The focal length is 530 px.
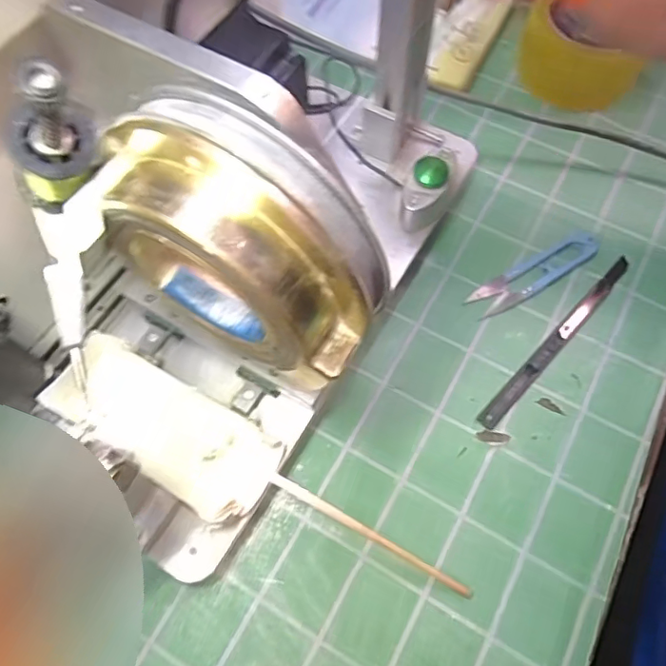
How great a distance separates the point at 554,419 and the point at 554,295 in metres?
0.088

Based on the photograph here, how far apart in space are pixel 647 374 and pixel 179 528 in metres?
0.301

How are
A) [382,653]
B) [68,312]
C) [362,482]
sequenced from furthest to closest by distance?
[362,482] > [382,653] > [68,312]

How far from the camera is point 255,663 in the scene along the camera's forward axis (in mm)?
280

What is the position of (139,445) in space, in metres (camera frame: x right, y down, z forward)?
(-0.101, 0.059, 0.279)

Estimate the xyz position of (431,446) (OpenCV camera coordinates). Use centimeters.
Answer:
(6.0, 6.9, 32.6)

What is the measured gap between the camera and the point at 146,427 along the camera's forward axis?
11.21 inches

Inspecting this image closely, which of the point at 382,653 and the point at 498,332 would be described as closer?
the point at 382,653

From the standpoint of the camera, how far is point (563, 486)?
1.036 feet

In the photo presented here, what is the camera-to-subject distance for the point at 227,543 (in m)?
0.284

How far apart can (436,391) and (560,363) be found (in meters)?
0.084

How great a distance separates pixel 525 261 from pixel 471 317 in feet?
0.200

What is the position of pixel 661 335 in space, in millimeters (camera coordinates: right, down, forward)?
(217, 2, 354)

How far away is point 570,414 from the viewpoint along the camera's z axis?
0.332 metres

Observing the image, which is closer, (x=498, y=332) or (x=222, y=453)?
(x=222, y=453)

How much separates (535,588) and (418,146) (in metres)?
0.303

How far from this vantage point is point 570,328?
0.356 metres

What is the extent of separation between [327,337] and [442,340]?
170 mm

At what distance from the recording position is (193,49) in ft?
0.562

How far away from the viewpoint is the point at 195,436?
0.293m

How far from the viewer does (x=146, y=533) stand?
0.917 feet

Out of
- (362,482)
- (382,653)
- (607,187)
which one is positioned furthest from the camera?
(607,187)
